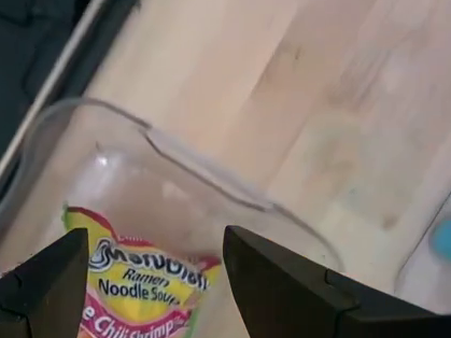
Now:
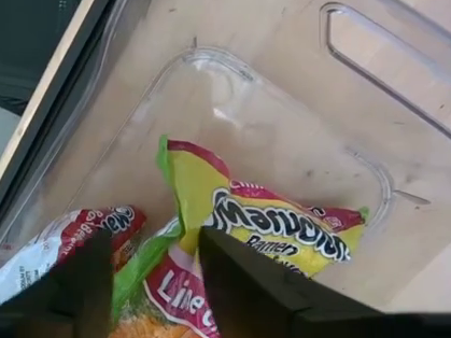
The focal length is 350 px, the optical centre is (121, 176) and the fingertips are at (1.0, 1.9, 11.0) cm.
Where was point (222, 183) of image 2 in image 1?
[105, 234]
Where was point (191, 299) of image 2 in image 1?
[84, 309]
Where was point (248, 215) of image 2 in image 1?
[127, 256]
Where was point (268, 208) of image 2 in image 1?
[144, 252]
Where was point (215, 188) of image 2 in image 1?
[100, 237]
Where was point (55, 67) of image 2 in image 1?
[2, 167]
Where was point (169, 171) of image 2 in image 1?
[65, 224]
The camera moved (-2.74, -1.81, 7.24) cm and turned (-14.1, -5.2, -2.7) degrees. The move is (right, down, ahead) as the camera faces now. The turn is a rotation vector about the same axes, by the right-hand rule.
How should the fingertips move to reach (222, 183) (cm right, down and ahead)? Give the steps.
Same point in image 1: (105, 234)
Lens distortion: small
Without the rotation = (105, 234) rotated by (14.1, 5.2, 2.7) degrees = (136, 147)
Disparity in x = 136 − 222 = -86 px
Pixels from centre = 136 − 121 = 15 px
Depth = (focal length × move right − pixels from centre × move ahead) / disparity = (350 × (-2.74) − 15 × 7.24) / (-86) = (-959 − 108.6) / (-86) = -1067.6 / (-86) = 12.4 cm
Right of the camera = (x − centre x) × depth / focal length = (222 − 121) × 12.4 / 350 = 3.6 cm
Down from the camera = (y − centre y) × depth / focal length = (183 − 176) × 12.4 / 350 = 0.2 cm
From the fingertips = (right, down, depth) − fingertips = (3.6, 0.2, 12.4) − (1.0, 1.9, 11.0) = (2.6, -1.7, 1.4) cm
If I closed now, would that point be between the fingertips? no
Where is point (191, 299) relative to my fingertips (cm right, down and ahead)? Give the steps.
Same point in image 1: (84, 309)
Lens distortion: small
Without the rotation = (84, 309) rotated by (14.1, 5.2, 2.7) degrees = (113, 216)
Disparity in y = 216 − 299 = -83 px
Pixels from centre = 216 − 176 = 40 px
Depth = (focal length × move down − pixels from centre × move ahead) / disparity = (350 × (-1.81) − 40 × 7.24) / (-83) = (-633.5 − 289.6) / (-83) = -923.1 / (-83) = 11.1 cm
Right of the camera = (x − centre x) × depth / focal length = (191 − 121) × 11.1 / 350 = 2.2 cm
Down from the camera = (y − centre y) × depth / focal length = (299 − 176) × 11.1 / 350 = 3.9 cm
From the fingertips = (right, down, depth) − fingertips = (2.2, 3.9, 11.1) − (1.0, 1.9, 11.0) = (1.2, 2.0, 0.1) cm
If I closed now, would that point be between the fingertips? no
